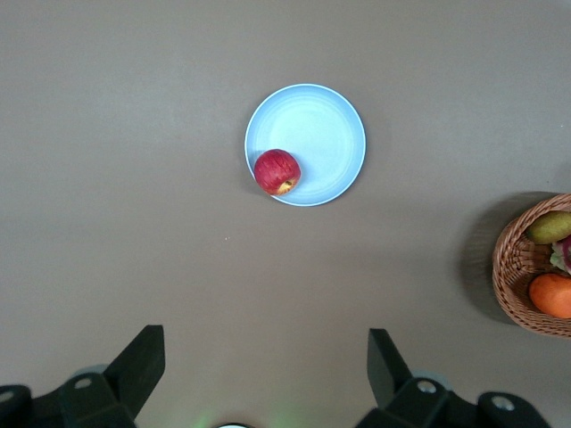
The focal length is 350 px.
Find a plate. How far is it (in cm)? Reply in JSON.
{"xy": [308, 120], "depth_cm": 58.2}
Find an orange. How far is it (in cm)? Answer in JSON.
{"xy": [550, 289], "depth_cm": 55.9}
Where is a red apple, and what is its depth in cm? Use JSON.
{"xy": [277, 168], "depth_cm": 53.5}
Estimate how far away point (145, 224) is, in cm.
63.2
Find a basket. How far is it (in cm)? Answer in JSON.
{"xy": [520, 260], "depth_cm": 60.1}
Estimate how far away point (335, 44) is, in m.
0.565
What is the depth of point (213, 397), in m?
0.694
